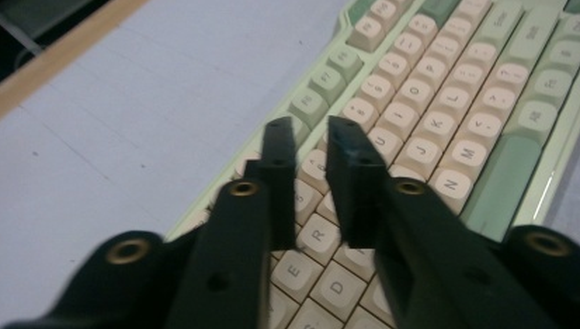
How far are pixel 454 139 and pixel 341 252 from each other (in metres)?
0.08

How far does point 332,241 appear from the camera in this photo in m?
0.13

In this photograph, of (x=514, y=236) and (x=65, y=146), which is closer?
(x=514, y=236)

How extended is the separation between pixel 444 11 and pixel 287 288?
18.6cm

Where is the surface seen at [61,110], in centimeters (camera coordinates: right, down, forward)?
(-20.2, -4.8, 26.9)

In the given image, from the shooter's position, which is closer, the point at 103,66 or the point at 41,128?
the point at 41,128

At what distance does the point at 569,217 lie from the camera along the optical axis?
146 mm

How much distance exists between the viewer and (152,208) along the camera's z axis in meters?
0.20

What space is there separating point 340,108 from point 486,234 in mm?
92

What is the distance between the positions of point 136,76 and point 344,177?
0.25 m

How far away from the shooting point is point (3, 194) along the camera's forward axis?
0.23m

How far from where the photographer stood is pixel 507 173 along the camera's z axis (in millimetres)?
135

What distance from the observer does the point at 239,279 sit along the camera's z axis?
2.10 inches

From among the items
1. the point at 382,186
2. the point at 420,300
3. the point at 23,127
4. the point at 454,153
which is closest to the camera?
the point at 420,300

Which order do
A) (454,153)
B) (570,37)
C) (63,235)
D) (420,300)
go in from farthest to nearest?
(63,235), (570,37), (454,153), (420,300)

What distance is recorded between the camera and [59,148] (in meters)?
0.24

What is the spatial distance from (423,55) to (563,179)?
99 mm

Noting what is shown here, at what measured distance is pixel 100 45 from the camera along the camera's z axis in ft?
1.01

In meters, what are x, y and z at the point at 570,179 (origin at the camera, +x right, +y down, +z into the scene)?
(0.145, 0.008, 0.155)

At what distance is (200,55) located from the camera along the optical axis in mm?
269

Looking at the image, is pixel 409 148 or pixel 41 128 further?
pixel 41 128

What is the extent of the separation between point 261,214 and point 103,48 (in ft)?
1.06

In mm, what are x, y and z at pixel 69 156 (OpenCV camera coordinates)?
(-171, -6, 238)
